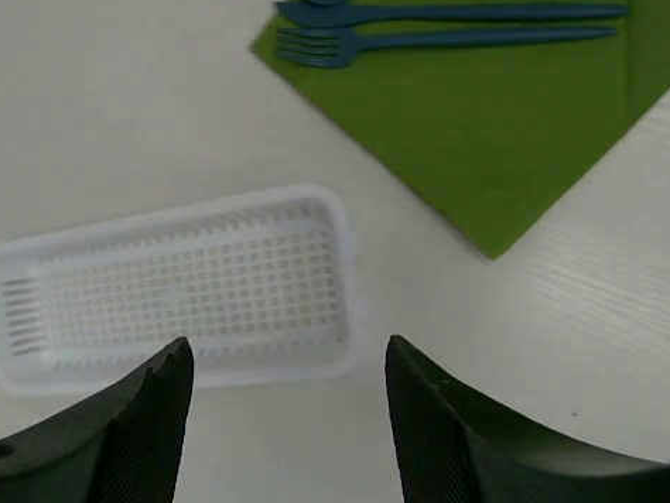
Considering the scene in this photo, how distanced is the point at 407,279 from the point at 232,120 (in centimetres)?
14.5

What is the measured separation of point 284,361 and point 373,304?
6.3 centimetres

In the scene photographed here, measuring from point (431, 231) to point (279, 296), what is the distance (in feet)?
0.318

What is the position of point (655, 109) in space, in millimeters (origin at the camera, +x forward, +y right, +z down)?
(284, 154, -68)

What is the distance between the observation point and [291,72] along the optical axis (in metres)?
0.332

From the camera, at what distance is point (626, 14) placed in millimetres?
284

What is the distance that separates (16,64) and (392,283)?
0.326m

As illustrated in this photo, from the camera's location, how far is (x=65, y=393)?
1.197 feet

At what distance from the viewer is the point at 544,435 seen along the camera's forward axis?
8.4 cm

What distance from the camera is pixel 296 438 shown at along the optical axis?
0.342 metres

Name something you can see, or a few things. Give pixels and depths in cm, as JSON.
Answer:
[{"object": "narrow white ribbed tray", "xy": [170, 291], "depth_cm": 35.6}, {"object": "fork", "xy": [317, 45], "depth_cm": 32.6}]

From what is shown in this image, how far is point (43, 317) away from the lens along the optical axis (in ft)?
1.291

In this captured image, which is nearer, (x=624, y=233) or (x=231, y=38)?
(x=624, y=233)

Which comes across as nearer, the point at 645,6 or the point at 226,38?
the point at 645,6

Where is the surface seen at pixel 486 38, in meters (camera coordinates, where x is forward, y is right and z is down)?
(0.299, 0.078, -0.110)

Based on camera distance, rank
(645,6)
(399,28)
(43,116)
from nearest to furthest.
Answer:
(645,6)
(399,28)
(43,116)

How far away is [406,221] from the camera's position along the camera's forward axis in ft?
1.040

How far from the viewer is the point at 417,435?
0.110 meters
